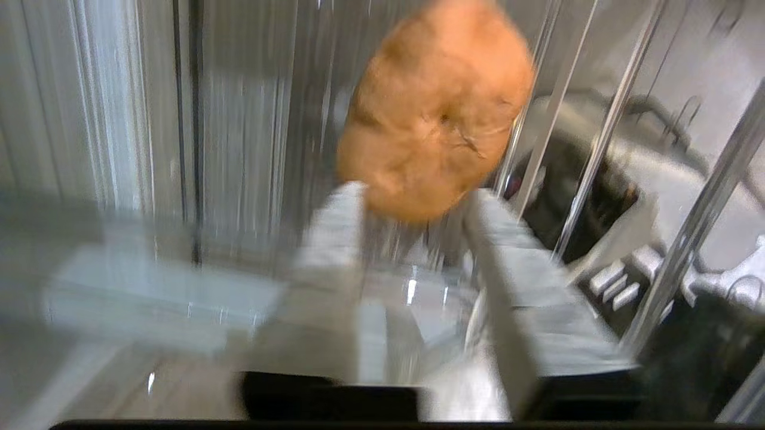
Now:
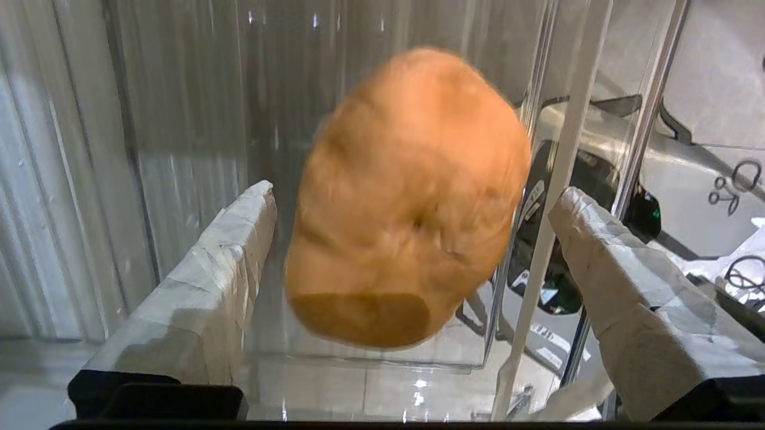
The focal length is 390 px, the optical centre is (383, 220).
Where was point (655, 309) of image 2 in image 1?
[627, 181]
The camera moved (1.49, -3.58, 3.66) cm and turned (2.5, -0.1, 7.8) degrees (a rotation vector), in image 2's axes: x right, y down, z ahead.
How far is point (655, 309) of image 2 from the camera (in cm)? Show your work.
Match in image 1: (627, 181)
Lens distortion: small
With the camera's turn undone = (627, 181) rotated by (-2.5, 0.1, -7.8) degrees = (620, 165)
Shift in y = 165 - 309 = -144 px
Pixels from centre = 165 - 220 = -55 px
Depth = (focal length * move down - pixels from centre * move ahead) / shift = (390 * (-3.58) - (-55) * 3.66) / (-144) = (-1396.2 - (-201.3)) / (-144) = -1194.9 / (-144) = 8.3 cm
